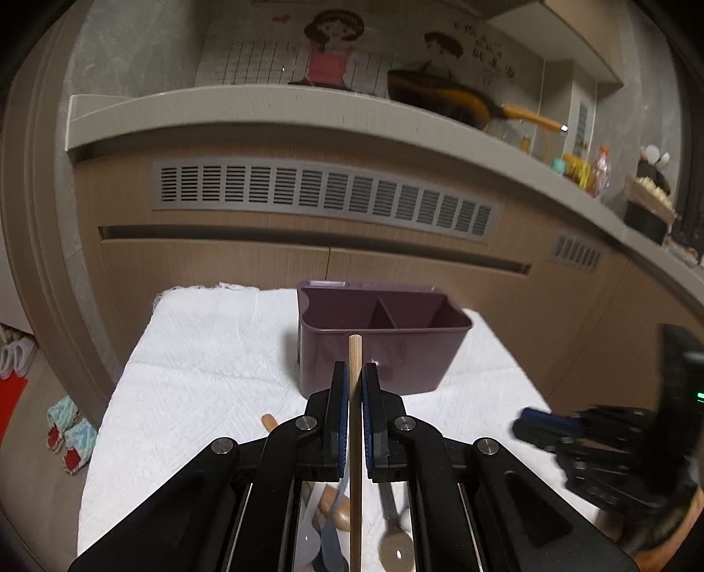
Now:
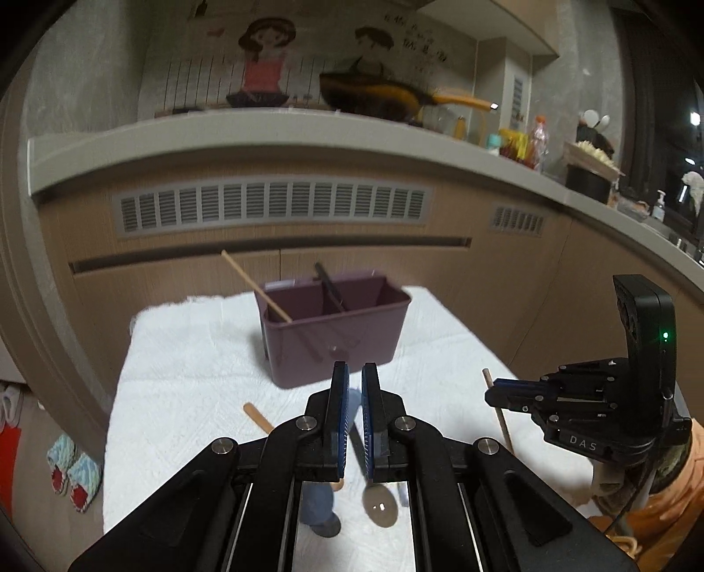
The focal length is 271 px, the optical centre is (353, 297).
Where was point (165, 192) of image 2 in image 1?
[211, 166]
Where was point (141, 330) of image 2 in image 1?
[163, 310]
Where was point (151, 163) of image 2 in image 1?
[200, 132]
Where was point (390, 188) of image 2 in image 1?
[457, 198]
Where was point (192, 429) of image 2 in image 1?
[199, 432]
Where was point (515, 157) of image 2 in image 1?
[578, 185]
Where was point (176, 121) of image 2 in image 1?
[229, 90]
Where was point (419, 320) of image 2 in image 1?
[469, 346]
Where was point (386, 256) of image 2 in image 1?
[442, 272]
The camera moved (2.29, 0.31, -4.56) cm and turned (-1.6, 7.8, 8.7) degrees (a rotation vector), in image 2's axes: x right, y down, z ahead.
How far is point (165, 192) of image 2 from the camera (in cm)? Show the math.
Match in image 1: (211, 166)
Lens distortion: too large to triangulate
Depth by eye ≈ 32.8 cm
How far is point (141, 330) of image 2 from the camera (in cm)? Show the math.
Match in image 1: (163, 310)
Lens distortion: too large to triangulate
Depth by eye ≈ 35.4 cm
